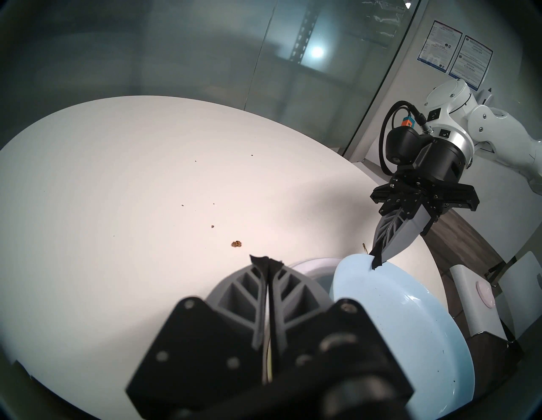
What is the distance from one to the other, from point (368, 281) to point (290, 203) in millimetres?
191

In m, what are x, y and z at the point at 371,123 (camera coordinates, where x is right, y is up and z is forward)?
(0.896, 0.759, 1.734)

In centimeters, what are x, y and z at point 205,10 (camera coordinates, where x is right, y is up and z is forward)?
(-21.9, 67.1, 57.0)

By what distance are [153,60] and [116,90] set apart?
161mm

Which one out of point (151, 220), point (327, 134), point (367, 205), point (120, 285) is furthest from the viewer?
point (327, 134)

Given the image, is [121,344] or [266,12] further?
[266,12]

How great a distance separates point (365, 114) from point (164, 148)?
1.863 metres

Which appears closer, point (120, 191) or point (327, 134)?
point (120, 191)

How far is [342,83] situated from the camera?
124.4 cm

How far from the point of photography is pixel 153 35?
54.7cm

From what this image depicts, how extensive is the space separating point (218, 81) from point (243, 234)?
30.15 inches

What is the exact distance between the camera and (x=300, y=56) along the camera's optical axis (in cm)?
91.6

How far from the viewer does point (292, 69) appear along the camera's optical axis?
948 millimetres

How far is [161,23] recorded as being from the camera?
1.748 ft

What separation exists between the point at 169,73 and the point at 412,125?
788mm

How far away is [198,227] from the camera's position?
10.25 inches

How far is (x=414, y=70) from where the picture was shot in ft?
4.516

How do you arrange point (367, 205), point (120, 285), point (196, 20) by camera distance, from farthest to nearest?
point (196, 20)
point (367, 205)
point (120, 285)

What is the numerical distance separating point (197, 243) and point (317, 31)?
1.131m

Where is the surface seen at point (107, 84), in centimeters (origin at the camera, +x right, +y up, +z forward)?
(-53.5, 40.7, 56.1)

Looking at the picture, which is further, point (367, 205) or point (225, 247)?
point (367, 205)

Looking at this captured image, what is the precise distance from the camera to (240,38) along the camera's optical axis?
2.322 ft

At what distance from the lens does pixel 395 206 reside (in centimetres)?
24.7
